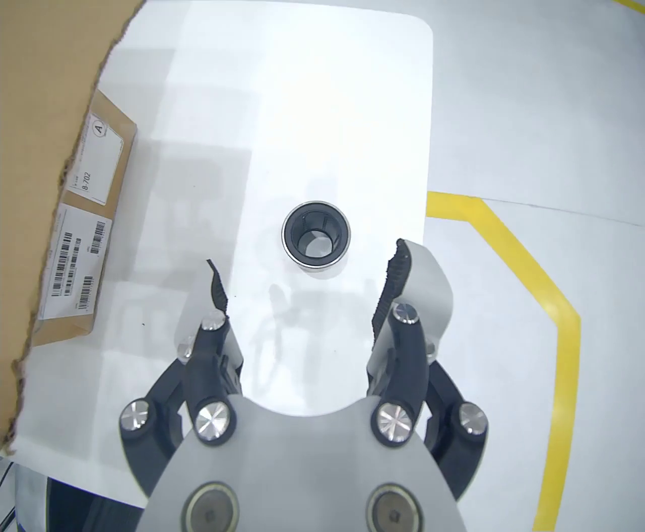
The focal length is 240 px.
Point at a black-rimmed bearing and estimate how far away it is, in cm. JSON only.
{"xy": [312, 220], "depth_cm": 20.1}
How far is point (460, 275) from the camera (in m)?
0.790
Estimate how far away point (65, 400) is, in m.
0.230
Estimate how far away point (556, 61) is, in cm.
93.4
